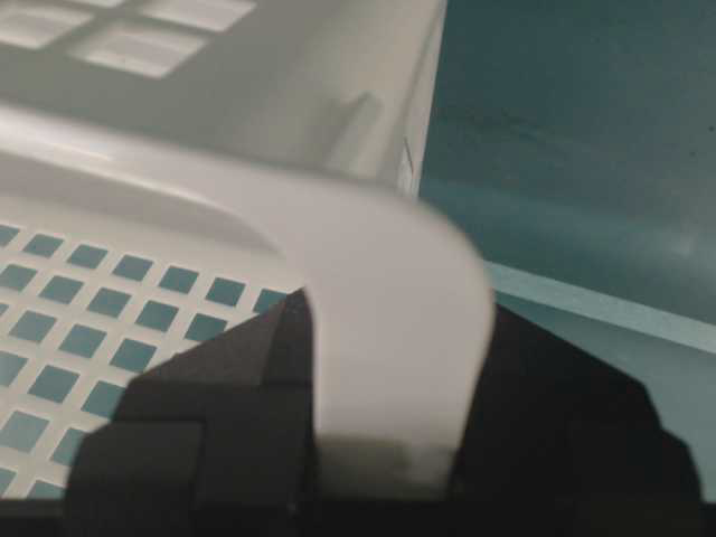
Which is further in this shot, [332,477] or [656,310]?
[656,310]

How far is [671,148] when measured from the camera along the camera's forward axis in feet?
0.774

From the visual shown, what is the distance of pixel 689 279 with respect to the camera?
0.259 meters

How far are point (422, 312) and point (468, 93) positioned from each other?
0.583ft

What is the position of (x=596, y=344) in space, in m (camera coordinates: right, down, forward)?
(0.099, 0.026, 0.284)

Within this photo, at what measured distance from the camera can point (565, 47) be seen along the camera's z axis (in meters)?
0.227

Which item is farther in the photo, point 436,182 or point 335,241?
point 436,182

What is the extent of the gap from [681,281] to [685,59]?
0.267 ft

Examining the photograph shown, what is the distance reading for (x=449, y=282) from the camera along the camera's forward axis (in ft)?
0.256

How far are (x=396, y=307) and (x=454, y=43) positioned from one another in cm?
17.5

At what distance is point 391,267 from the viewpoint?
0.078 meters

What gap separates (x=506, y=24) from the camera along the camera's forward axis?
0.227 m

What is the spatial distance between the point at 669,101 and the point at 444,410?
0.604ft

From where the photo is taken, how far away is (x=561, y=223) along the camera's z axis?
0.259 metres

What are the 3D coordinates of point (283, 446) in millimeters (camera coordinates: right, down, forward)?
(-8, 20, 85)

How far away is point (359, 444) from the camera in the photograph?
0.090 m

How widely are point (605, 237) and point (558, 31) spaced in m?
0.076

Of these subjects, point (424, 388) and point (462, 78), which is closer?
point (424, 388)

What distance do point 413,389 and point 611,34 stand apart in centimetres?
18.0

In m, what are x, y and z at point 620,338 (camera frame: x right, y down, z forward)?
(0.107, 0.023, 0.280)

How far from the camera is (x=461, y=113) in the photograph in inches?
9.69
